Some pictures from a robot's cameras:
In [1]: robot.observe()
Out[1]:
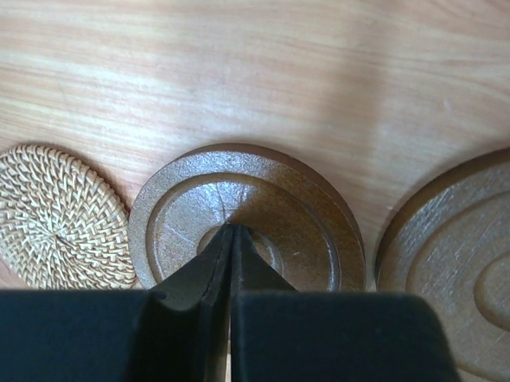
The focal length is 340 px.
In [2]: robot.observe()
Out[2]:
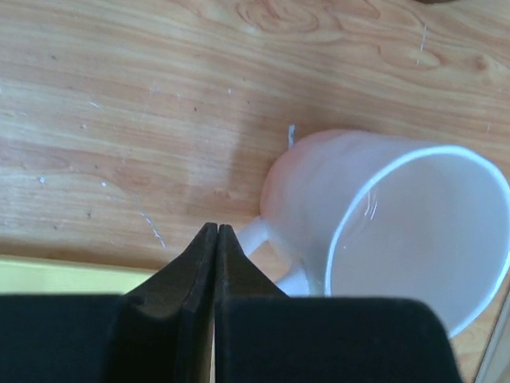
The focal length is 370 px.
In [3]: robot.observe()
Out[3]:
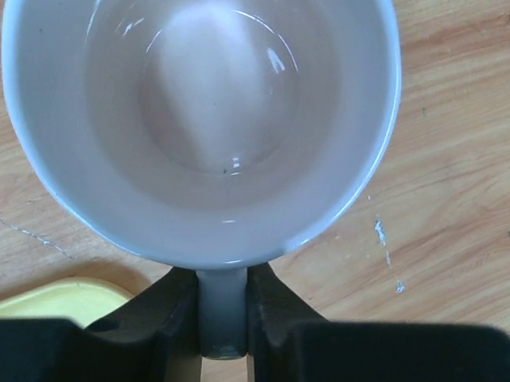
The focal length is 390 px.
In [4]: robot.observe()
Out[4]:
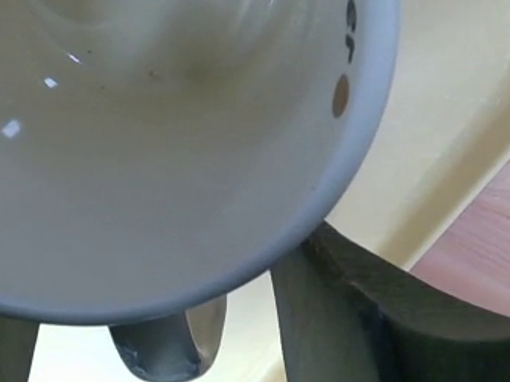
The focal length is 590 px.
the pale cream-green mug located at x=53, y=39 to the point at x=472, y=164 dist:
11.8 cm
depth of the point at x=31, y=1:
13.7 cm
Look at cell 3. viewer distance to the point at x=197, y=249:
10.0 cm
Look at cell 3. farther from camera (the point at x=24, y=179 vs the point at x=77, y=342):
the point at x=24, y=179
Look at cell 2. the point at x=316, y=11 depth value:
19.8 cm
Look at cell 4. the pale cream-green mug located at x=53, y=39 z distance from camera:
13.9 cm
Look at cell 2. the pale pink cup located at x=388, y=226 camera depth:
22.0 cm
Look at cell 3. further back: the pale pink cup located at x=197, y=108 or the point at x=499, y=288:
the point at x=499, y=288
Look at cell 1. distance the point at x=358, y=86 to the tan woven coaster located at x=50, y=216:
16.4 cm
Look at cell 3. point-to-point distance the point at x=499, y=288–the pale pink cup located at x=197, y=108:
18.4 cm
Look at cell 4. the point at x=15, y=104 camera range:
11.5 cm
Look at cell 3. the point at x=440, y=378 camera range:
3.1 cm
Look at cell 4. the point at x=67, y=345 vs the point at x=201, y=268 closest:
the point at x=201, y=268
